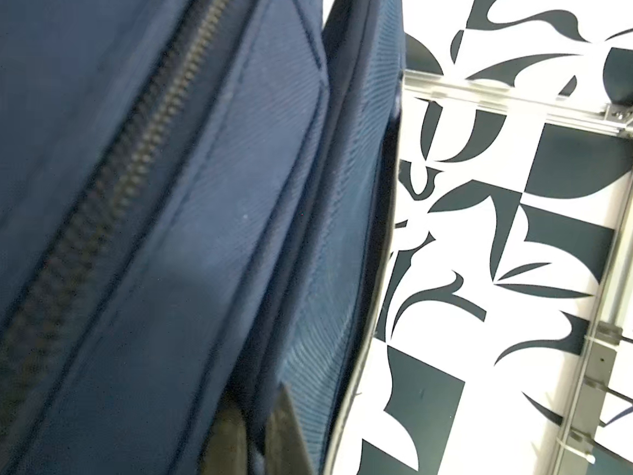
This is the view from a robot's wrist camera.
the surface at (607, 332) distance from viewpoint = 68 cm
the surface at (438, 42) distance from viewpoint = 65 cm
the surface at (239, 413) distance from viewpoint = 8 cm
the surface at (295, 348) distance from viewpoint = 11 cm
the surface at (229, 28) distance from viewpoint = 6 cm
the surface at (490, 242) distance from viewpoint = 74 cm
